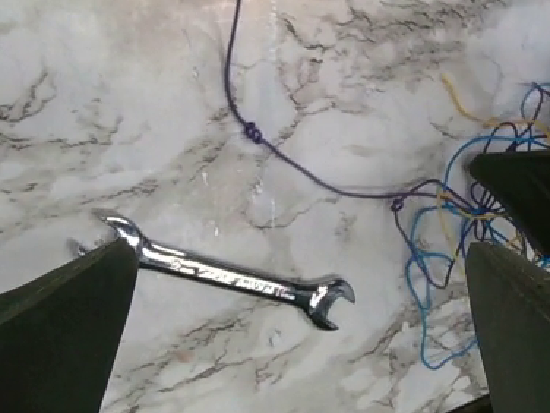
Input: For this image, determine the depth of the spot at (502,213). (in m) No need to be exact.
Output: Its depth is about 0.37 meters.
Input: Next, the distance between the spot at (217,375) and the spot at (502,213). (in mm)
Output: It's about 211 millimeters.
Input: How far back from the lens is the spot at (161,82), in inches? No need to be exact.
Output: It's about 10 inches away.
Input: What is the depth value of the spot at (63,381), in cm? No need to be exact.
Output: It's about 12 centimeters away.
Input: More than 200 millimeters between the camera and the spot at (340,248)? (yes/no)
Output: Yes.
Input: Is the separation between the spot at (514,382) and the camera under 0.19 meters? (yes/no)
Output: Yes.
